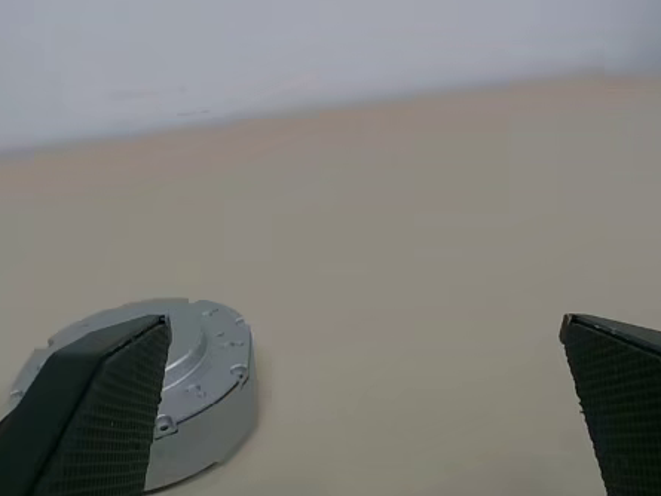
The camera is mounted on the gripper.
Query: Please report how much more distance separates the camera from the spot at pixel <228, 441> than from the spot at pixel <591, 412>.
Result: The spot at pixel <228, 441> is farther by 11.7 centimeters.
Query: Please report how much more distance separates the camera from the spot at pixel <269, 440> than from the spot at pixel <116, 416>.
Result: The spot at pixel <269, 440> is farther by 14.4 centimeters.
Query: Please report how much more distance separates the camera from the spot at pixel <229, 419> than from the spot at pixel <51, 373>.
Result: The spot at pixel <229, 419> is farther by 13.6 centimeters.
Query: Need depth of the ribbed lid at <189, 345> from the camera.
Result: It's 21.2 centimeters away.
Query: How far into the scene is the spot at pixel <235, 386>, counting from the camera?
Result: 20.7 centimeters from the camera.
